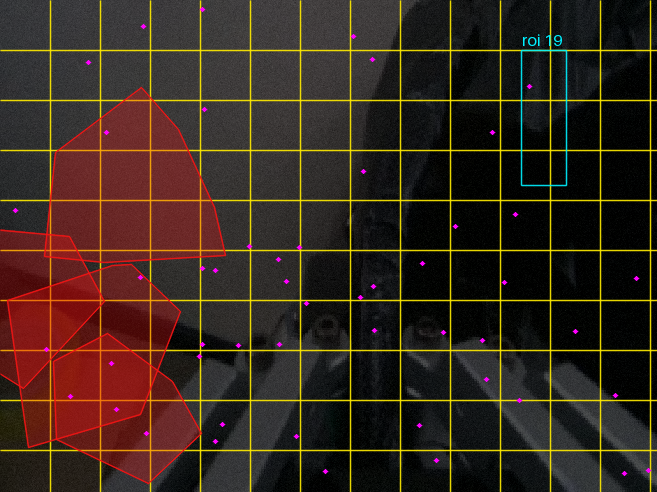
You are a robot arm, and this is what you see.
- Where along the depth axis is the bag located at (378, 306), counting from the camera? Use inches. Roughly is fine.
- 4 inches.
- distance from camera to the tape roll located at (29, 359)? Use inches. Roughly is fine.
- 17 inches.
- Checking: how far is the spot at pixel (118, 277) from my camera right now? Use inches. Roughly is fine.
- 20 inches.
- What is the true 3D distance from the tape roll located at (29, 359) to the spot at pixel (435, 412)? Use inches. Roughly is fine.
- 21 inches.
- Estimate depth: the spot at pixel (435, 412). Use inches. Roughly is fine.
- 3 inches.
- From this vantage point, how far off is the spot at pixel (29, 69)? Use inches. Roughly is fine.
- 15 inches.
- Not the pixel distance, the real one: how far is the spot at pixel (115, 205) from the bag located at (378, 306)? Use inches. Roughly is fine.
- 19 inches.
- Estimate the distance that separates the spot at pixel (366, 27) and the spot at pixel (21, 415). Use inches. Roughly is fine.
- 20 inches.
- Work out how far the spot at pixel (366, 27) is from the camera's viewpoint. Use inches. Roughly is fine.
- 14 inches.
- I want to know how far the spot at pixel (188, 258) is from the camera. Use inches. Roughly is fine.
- 20 inches.
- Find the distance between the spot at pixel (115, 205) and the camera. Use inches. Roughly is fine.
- 18 inches.
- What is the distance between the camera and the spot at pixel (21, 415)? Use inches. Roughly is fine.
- 15 inches.
